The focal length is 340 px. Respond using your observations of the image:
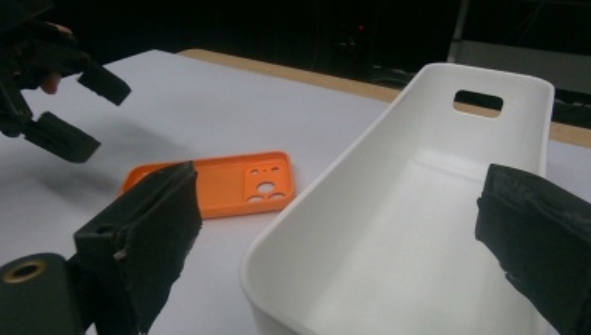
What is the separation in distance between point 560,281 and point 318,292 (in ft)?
0.515

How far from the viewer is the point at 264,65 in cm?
63.3

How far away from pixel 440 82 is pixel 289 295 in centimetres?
23.7

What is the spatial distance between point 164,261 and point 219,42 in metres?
1.676

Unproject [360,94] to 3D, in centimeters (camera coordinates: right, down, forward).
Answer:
(10.2, -11.4, 52.3)

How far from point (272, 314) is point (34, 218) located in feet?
0.916

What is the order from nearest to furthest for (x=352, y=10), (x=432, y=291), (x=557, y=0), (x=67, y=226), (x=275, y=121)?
1. (x=432, y=291)
2. (x=67, y=226)
3. (x=275, y=121)
4. (x=557, y=0)
5. (x=352, y=10)

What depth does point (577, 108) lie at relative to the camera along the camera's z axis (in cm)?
174.4

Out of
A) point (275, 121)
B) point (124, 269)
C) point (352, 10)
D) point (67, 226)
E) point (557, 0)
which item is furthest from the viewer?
point (352, 10)

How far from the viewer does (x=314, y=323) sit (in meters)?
0.201

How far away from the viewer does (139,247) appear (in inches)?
2.65

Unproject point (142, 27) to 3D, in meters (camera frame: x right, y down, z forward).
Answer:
(-0.604, -0.557, 1.325)

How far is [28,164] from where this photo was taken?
35.4 cm

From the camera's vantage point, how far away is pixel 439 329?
19.8 centimetres

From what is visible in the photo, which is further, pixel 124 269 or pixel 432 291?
pixel 432 291

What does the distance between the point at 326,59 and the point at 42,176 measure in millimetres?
1471

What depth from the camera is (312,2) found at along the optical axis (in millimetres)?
1469

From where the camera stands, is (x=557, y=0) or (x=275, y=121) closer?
(x=275, y=121)

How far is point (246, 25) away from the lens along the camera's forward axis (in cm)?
155.3

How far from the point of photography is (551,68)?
4.603ft

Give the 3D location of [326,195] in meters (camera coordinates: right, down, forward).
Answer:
(0.016, 0.014, 0.175)

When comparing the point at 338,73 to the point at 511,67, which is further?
the point at 338,73

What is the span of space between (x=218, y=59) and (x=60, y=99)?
27.9 cm
